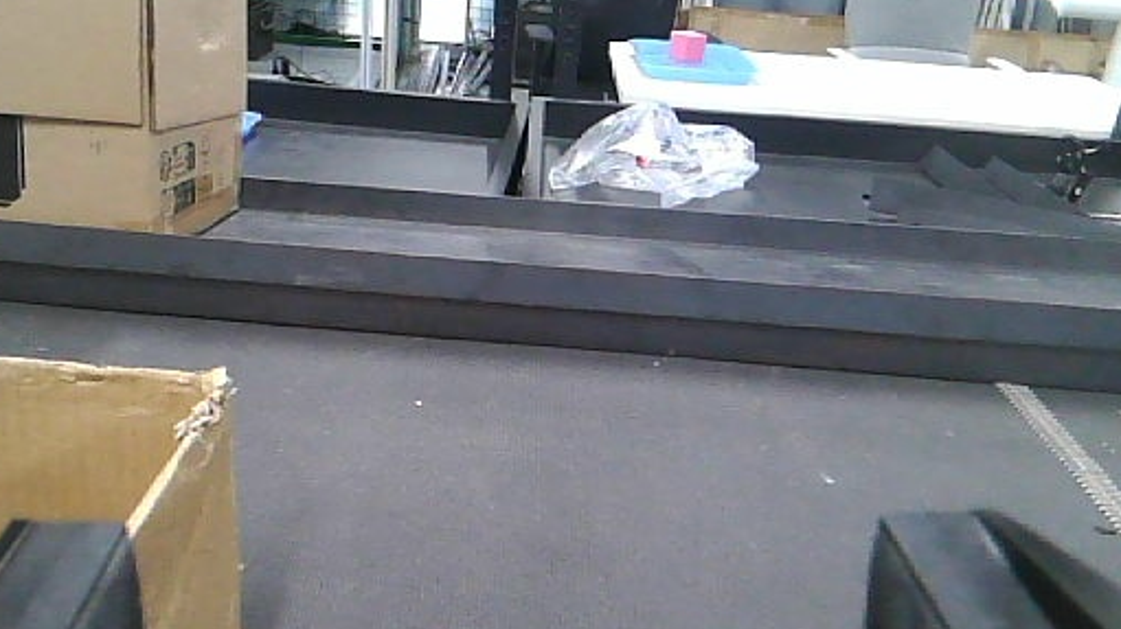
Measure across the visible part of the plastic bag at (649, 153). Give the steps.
True size ~ 27.0 cm
Edge pixels: (579, 142), (756, 170)
Size in pixels = sqrt((756 - 579)**2 + (170 - 142)**2) = 179 px
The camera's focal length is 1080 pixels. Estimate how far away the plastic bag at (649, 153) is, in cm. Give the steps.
Distance = focal length * true size / size in pixels = 1080 * 27.0 / 179 = 162.9 cm
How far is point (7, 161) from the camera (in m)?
0.94
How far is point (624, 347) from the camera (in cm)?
94.4
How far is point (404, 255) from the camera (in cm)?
91.8
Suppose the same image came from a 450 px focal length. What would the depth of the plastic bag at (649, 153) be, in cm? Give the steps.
Distance = focal length * true size / size in pixels = 450 * 27.0 / 179 = 67.9 cm
